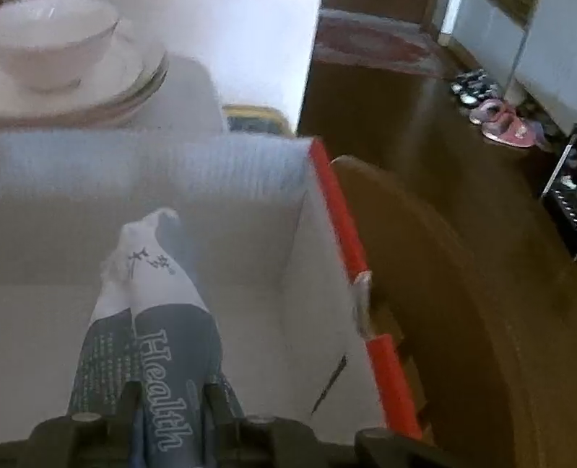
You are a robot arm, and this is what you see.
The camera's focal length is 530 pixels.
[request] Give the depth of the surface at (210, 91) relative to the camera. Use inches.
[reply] About 19.2 in from the camera.
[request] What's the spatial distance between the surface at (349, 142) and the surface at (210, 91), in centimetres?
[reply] roughly 147.3 cm
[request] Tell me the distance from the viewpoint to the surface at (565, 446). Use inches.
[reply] About 45.0 in from the camera.
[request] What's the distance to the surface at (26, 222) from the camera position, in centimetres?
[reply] Looks like 26.1 cm.
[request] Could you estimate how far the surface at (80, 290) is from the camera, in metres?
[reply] Its depth is about 0.296 m.
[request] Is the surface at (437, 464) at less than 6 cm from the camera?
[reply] No.
